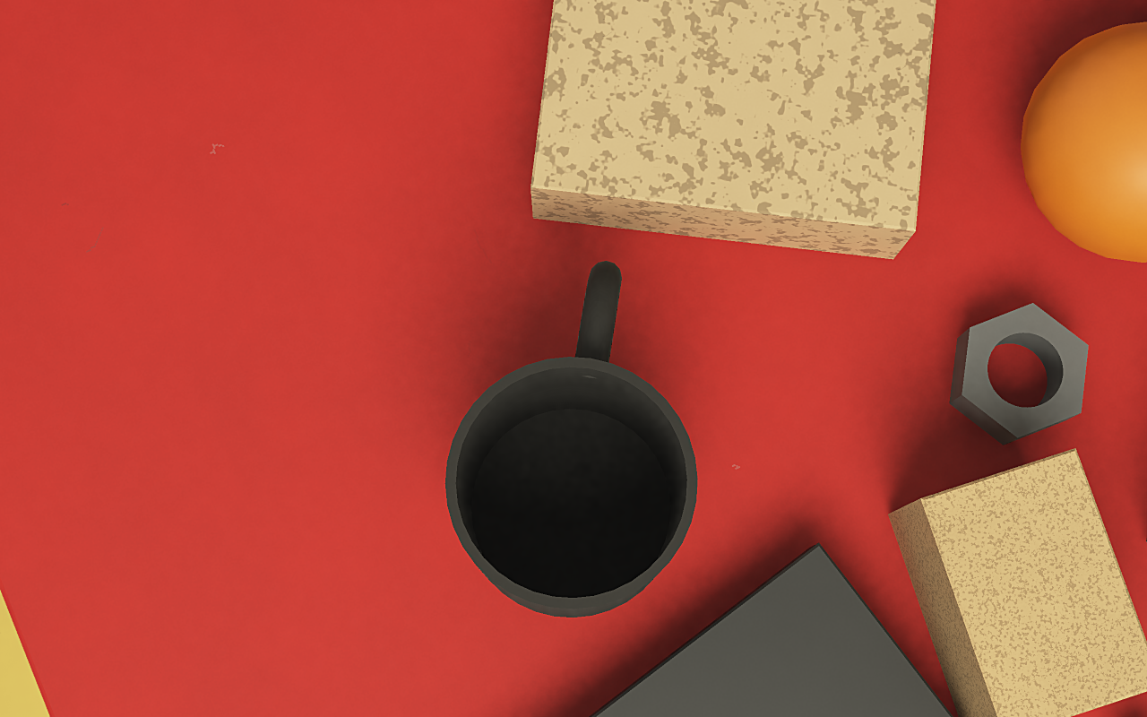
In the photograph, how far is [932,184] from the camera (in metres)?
0.635

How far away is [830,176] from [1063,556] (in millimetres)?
137

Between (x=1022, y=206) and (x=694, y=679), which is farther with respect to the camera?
(x=1022, y=206)

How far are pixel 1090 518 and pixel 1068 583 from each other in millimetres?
20

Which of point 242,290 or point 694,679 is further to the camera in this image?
point 242,290

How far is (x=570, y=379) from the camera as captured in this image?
1.822 feet

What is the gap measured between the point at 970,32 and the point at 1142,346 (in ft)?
0.398

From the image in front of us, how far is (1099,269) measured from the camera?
0.630 metres

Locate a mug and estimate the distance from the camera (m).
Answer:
(573, 475), 0.614 m

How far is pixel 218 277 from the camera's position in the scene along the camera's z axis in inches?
24.76

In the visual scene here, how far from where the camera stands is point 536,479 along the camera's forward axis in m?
0.614

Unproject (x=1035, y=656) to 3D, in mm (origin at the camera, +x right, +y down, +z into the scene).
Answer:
(135, 87, 551)

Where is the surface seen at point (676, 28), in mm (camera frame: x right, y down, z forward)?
(33, -105, 599)

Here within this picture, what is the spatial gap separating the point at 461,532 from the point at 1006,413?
0.619 feet

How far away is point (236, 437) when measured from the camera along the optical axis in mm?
620

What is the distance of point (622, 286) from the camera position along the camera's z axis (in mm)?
629

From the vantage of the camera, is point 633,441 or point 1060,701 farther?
point 633,441

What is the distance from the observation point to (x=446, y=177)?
2.083 feet
